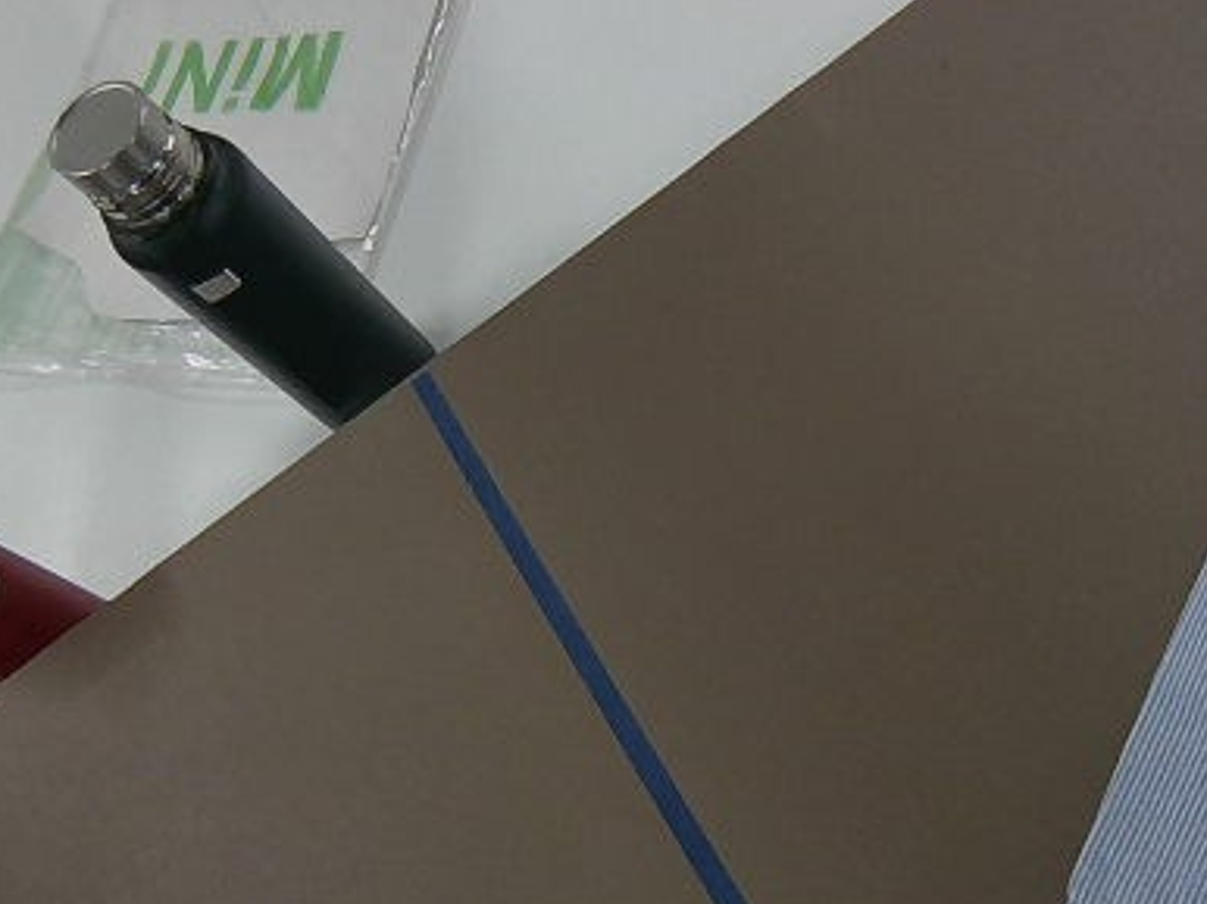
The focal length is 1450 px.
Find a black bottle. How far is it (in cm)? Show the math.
Position in the image: (201, 223)
Opposite edges: (178, 304), (284, 198)
Apparent span = sqrt((284 - 178)^2 + (304 - 198)^2) = 150 px
Real span ≈ 6.7 cm
Depth = focal length * real span / apparent span = 1450 * 6.7 / 150 = 64.8 cm
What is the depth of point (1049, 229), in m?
0.58
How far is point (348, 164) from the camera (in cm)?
86.0
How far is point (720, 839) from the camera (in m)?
0.53
